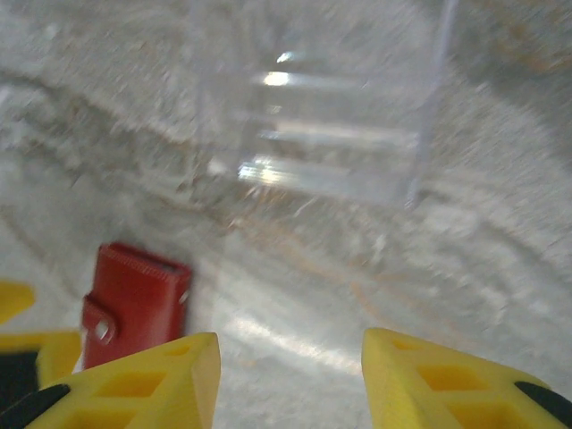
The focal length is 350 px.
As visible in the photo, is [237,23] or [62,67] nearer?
[237,23]

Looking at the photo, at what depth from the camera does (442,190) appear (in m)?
0.173

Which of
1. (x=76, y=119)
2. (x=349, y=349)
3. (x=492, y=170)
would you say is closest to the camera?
(x=492, y=170)

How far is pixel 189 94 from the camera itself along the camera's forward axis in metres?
0.221

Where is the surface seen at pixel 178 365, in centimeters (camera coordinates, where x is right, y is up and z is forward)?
(-2.2, -3.1, 7.2)

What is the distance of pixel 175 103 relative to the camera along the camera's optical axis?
0.226 m

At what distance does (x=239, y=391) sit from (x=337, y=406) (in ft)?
0.215

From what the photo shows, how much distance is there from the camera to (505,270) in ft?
0.547

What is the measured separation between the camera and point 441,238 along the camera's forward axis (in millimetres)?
176

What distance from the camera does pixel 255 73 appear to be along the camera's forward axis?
0.204 m

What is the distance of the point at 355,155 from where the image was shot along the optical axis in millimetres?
187

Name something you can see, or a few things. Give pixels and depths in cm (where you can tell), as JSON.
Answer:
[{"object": "card holder", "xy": [134, 302], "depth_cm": 22.9}, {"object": "faint clear plastic rectangle", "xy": [322, 115]}]

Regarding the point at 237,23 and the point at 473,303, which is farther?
the point at 237,23

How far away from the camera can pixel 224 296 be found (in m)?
0.225

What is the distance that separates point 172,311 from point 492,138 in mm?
204

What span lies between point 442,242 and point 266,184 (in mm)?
101

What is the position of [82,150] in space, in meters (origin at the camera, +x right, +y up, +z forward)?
(-0.153, 0.048, 0.259)

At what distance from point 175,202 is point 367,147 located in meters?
0.129
